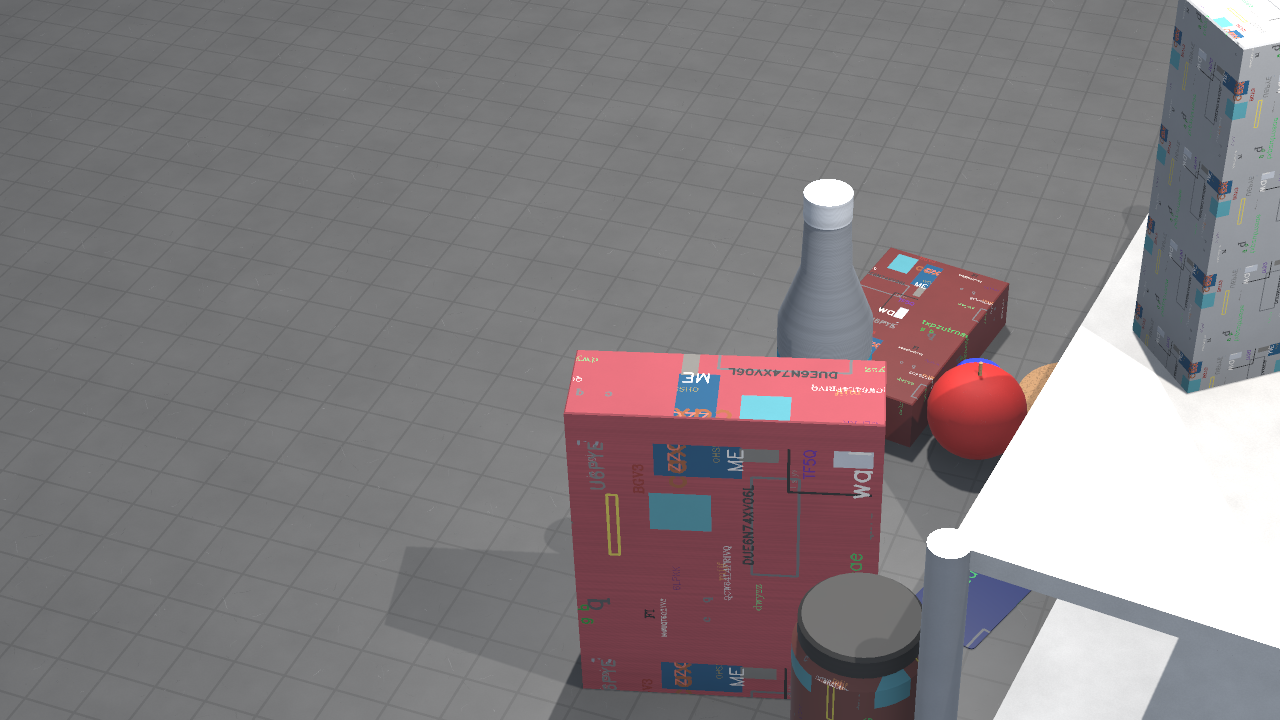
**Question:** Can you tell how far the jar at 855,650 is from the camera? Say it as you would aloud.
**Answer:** one hundred five centimetres

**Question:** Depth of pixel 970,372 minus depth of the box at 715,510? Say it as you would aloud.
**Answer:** twenty-three centimetres

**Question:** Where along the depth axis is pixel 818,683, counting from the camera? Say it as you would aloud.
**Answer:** one hundred six centimetres

